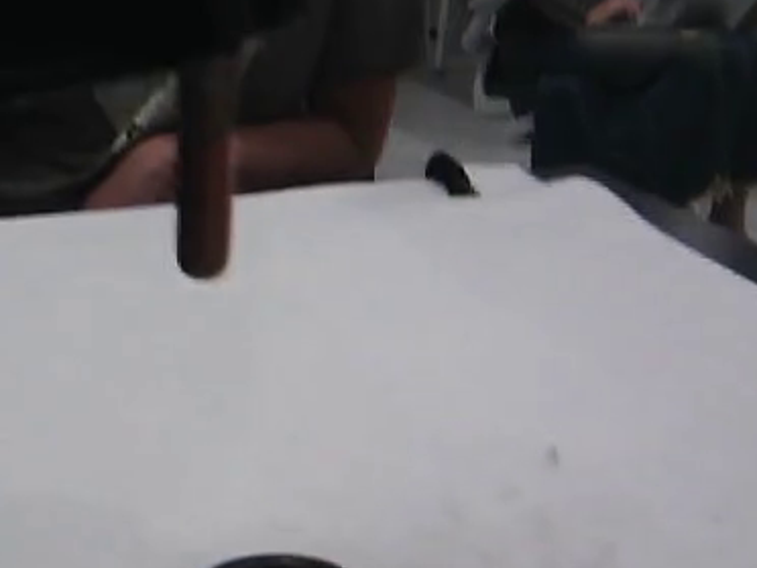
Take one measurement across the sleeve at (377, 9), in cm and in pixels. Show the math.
Physical span ≈ 7.8 cm
Opposite edges: (332, 9), (424, 9)
Span in pixels = 424 - 332 = 92 px
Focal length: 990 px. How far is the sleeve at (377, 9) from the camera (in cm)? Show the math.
Depth = focal length * physical span / span in pixels = 990 * 7.8 / 92 = 83.9 cm
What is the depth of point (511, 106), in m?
2.79
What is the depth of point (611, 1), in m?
2.57
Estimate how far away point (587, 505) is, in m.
0.43
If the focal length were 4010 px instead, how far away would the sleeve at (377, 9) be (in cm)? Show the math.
Depth = focal length * physical span / span in pixels = 4010 * 7.8 / 92 = 340.0 cm
